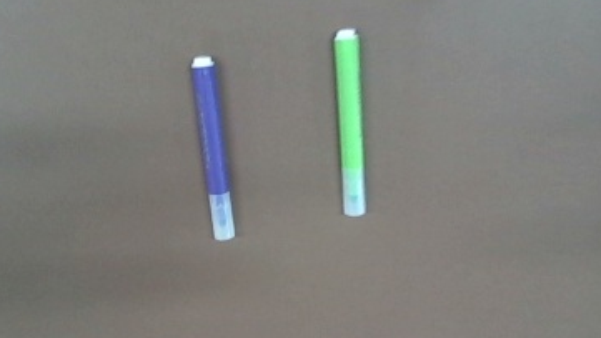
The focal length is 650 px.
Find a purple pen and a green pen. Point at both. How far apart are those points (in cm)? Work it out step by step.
Purple pen: pixel (205, 72), depth ≈ 44.9 cm
Green pen: pixel (345, 45), depth ≈ 44.3 cm
Difference across the image ≈ 9.8 cm
Depth difference = 44.9 - 44.3 = 0.6 cm
Distance = √(difference across the image² + depth difference²) = √(9.8² + 0.6²) = 9.8 cm
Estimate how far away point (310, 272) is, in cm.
50.2
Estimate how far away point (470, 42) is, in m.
0.451
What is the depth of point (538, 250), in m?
0.501
